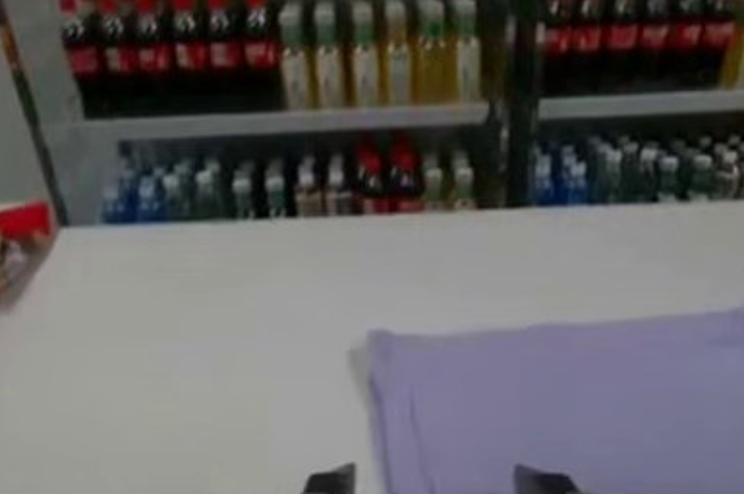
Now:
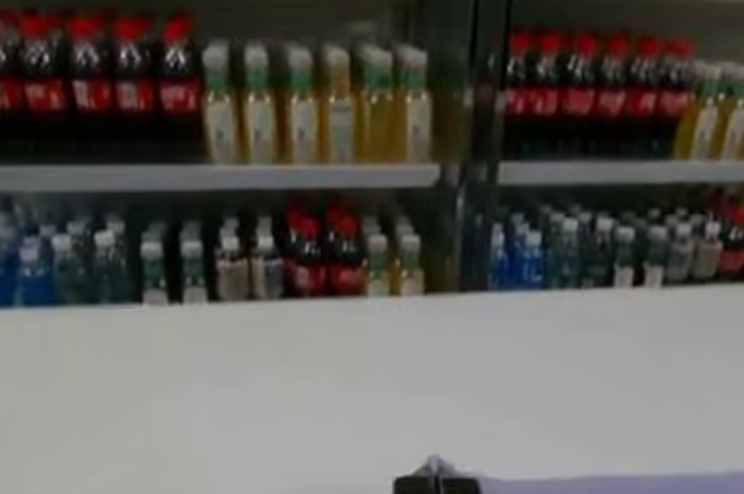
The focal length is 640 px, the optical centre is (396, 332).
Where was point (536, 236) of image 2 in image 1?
[581, 167]
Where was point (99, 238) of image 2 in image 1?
[200, 177]
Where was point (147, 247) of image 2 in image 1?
[238, 184]
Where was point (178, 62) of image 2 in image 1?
[259, 23]
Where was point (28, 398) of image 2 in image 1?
[158, 276]
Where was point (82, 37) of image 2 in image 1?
[180, 6]
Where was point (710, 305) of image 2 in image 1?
[637, 218]
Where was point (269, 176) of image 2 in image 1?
[338, 119]
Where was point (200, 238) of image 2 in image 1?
[281, 174]
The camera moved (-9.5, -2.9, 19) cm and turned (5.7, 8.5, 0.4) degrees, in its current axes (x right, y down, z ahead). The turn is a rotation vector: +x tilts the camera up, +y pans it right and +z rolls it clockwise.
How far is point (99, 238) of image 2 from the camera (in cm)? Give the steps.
Same point in image 1: (200, 177)
Lens distortion: small
With the camera's turn undone = (200, 177) rotated by (-5.7, -8.5, -0.4) degrees = (94, 238)
Disparity in x = 94 - 99 = -5 px, too small to triangulate
Estimated depth ≈ 116.4 cm
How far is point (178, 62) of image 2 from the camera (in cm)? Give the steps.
Same point in image 1: (259, 23)
Lens distortion: small
With the camera's turn undone = (259, 23) rotated by (-5.7, -8.5, -0.4) degrees = (162, 88)
Disparity in y = 88 - 62 = 26 px
Pixels from centre = 88 - 332 = -244 px
Depth = (focal length * move down - pixels from centre * move ahead) / disparity = (640 * (-2.9) - (-244) * 19) / 26 = (-1856 - (-4636)) / 26 = 2780 / 26 = 106.9 cm
